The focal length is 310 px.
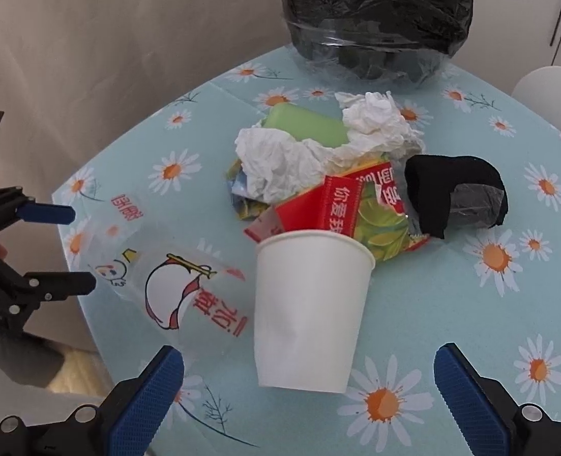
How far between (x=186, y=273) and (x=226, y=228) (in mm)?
100

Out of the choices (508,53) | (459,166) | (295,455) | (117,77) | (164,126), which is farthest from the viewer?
(508,53)

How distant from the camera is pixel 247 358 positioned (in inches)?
8.33

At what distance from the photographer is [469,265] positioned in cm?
22.1

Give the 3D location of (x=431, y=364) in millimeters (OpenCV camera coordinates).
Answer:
(106, 94, 187)

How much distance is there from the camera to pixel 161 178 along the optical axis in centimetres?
33.2

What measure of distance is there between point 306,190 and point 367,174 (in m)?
0.04

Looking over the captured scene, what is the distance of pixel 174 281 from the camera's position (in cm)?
18.0

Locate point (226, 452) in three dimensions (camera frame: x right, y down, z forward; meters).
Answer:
(-0.041, 0.154, 0.174)

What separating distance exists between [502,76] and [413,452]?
4.980 feet

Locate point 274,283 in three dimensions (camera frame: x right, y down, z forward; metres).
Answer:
(-0.004, 0.033, 0.185)

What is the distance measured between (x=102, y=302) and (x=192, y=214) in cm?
12.3

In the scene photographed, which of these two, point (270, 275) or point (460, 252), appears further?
point (460, 252)

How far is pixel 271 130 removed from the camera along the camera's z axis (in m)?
0.25

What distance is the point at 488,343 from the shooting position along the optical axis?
18.5 centimetres

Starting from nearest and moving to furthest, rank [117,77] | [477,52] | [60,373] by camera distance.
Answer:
[117,77] → [60,373] → [477,52]

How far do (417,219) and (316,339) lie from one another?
0.14 metres

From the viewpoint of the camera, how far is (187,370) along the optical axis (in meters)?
0.21

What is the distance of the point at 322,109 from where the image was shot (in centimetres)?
35.5

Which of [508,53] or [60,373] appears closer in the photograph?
[60,373]

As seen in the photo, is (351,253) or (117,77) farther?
(117,77)

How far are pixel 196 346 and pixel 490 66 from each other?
155.3 cm

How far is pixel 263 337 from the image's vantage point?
6.99 inches
